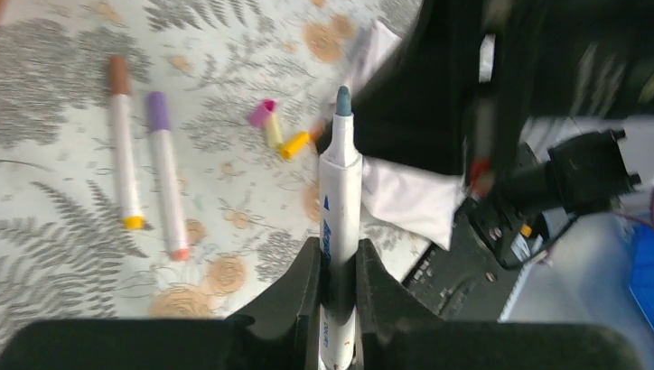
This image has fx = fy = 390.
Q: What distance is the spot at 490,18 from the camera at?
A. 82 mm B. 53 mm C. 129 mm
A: C. 129 mm
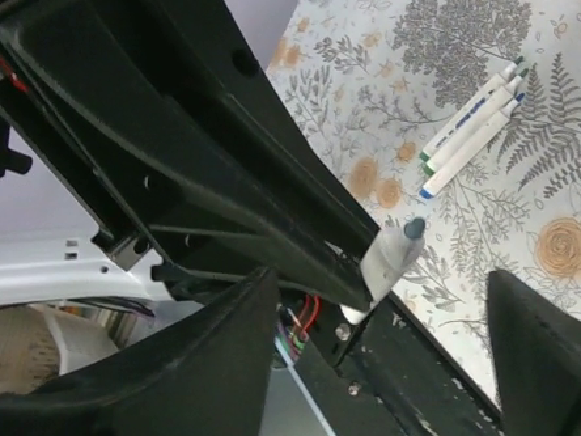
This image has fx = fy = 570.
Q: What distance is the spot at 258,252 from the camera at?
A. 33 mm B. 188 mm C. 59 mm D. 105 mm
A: B. 188 mm
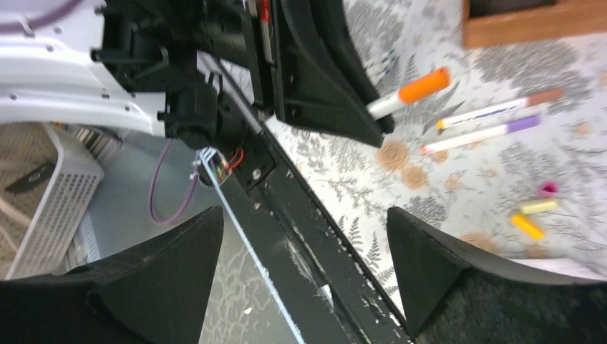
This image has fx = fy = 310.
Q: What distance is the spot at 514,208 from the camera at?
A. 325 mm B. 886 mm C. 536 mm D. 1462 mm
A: A. 325 mm
